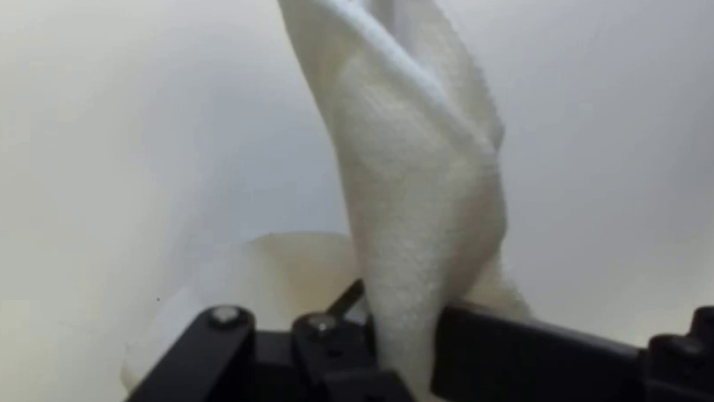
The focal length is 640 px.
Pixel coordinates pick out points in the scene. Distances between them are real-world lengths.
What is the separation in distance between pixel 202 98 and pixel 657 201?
0.894 ft

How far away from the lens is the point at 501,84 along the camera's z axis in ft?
1.241

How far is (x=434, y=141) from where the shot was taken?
13.9 centimetres

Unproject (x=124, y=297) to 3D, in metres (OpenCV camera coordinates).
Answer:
(-0.129, 0.054, 0.346)

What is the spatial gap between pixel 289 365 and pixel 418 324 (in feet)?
0.104

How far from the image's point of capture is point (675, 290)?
1.356ft

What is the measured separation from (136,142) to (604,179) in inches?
10.59

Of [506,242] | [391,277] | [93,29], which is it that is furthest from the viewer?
[506,242]

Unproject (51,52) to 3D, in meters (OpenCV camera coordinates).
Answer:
(-0.160, -0.078, 0.326)

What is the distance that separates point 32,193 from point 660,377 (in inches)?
12.37

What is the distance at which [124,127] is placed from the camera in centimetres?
33.7

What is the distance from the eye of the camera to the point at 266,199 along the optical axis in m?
0.357

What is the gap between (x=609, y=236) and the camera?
0.401 meters

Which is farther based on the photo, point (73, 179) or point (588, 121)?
point (588, 121)

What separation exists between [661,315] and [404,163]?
333mm

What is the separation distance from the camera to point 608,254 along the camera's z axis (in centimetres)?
40.2

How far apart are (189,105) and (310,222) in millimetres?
93

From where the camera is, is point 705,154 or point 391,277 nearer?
point 391,277

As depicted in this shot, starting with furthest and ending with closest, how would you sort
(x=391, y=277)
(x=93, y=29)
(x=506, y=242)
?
1. (x=506, y=242)
2. (x=93, y=29)
3. (x=391, y=277)

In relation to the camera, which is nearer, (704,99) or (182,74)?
(182,74)

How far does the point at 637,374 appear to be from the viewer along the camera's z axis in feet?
0.403

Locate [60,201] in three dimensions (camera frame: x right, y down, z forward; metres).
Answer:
(-0.160, 0.000, 0.334)

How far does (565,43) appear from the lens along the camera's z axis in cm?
38.4
